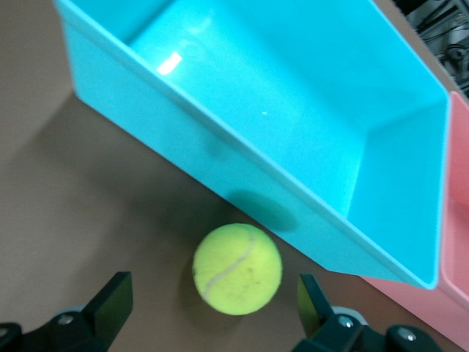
Edge to edge, how wide is the tennis ball?
2.6 in

Could you work out the distance between the blue bin seen at (x=293, y=95) and the tennis ball seen at (x=237, y=269)?
9.2 in

Give me the depth of the tennis ball.
7.7 in

